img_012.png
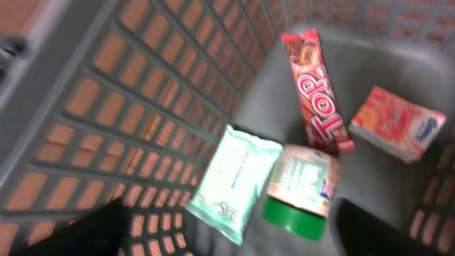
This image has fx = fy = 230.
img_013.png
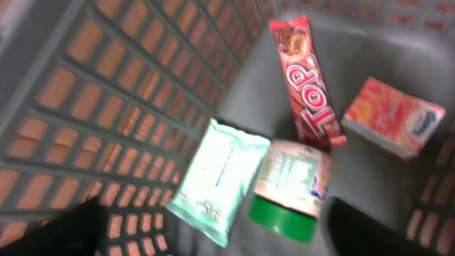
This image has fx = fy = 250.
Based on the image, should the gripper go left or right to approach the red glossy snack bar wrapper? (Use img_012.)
right
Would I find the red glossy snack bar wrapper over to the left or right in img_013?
right
